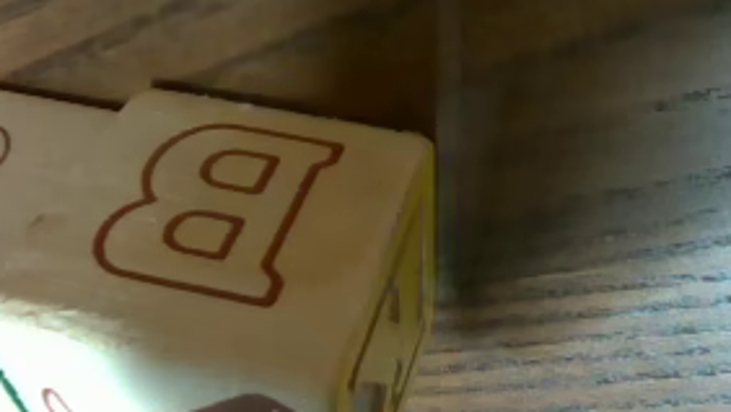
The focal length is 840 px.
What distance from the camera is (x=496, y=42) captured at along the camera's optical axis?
7.0cm

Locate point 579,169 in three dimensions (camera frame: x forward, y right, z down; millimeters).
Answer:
(77, 20, -3)

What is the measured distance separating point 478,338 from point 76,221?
48 millimetres

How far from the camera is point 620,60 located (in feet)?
0.22

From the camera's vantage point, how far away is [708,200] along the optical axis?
75 millimetres

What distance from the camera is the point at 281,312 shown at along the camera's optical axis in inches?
2.65

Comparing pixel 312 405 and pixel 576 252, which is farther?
pixel 576 252

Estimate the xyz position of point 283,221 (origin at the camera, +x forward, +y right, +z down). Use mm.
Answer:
(74, -7, 1)

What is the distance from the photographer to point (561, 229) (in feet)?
0.27

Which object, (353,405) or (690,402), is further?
(690,402)

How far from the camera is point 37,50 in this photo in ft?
0.29

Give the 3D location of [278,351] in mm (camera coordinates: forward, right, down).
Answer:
(65, -6, 11)

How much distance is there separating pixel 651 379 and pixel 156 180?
6.0 centimetres

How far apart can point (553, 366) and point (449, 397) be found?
1.8cm

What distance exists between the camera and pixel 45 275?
7.2 centimetres

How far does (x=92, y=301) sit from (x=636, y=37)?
4.8 cm

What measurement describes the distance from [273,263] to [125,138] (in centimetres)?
2.2

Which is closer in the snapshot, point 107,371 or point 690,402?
point 107,371

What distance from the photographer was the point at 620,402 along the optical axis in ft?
0.33

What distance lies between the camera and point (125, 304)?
69 mm

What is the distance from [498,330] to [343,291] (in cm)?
3.6
